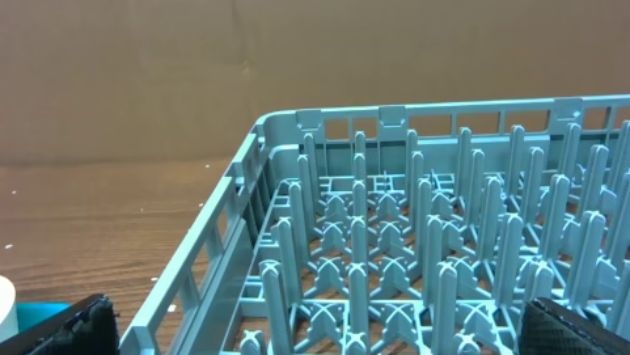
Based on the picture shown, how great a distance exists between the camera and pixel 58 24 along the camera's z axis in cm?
57.3

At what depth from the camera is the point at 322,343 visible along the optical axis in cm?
32.1

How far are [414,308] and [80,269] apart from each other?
12.89 inches

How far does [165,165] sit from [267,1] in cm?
28.3

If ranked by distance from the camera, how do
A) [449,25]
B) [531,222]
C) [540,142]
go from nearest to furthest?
[531,222], [540,142], [449,25]

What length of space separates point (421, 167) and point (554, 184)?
0.132 m

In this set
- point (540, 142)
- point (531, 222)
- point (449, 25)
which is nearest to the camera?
point (531, 222)

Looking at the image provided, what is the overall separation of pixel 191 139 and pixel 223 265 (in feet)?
1.207

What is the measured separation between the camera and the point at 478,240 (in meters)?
0.384

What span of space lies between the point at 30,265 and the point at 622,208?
56.4 centimetres

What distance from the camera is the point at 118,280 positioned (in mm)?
409

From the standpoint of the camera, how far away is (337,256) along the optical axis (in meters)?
0.415

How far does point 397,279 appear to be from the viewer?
1.185 feet

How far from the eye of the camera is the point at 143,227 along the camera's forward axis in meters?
0.490

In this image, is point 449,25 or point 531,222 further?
point 449,25

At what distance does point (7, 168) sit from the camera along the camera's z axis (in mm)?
681

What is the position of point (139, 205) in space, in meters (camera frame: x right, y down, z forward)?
(-0.222, 0.035, 0.539)

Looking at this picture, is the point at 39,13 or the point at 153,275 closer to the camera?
the point at 153,275

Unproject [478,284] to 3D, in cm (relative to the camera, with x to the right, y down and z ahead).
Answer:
(14.1, 9.2, 36.6)

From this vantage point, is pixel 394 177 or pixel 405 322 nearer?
pixel 405 322

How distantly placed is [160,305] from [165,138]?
479 mm

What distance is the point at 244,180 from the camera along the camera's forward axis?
393 millimetres

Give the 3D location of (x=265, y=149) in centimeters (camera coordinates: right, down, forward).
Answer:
(-5.5, -3.1, 47.3)
